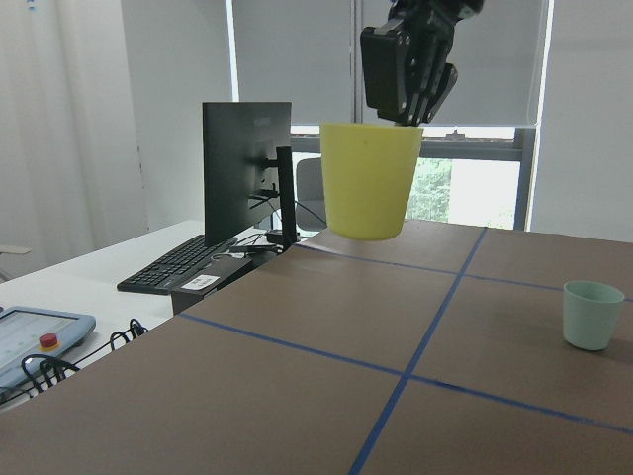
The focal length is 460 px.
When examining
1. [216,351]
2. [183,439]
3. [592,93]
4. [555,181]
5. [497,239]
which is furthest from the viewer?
[555,181]

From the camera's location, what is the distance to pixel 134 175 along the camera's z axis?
226.1 cm

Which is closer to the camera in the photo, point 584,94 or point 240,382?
point 240,382

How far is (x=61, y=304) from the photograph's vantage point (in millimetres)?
1040

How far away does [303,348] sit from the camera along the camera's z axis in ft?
2.214

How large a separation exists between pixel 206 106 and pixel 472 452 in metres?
0.773

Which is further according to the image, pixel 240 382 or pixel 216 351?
pixel 216 351

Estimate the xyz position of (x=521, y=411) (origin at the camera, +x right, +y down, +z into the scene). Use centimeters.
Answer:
(24.1, 20.2, 53.9)

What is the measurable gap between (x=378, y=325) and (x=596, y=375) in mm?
307

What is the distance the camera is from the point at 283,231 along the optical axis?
124.9cm

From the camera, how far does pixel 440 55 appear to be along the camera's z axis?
0.414 m

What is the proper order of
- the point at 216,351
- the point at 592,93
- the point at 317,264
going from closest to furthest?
1. the point at 216,351
2. the point at 317,264
3. the point at 592,93

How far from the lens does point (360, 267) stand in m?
0.983

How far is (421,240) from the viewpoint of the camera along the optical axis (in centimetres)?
114.9

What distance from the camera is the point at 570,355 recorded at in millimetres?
652

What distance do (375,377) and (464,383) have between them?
11.4 centimetres

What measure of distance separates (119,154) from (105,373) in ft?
6.169

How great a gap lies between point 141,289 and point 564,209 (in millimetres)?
2075

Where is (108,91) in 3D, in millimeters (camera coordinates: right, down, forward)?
(-989, -702, 2178)

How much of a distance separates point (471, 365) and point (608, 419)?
0.166m

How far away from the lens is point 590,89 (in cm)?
212.9

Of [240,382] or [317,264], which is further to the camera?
[317,264]

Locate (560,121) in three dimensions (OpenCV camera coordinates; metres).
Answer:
(1.177, -0.571, 2.215)
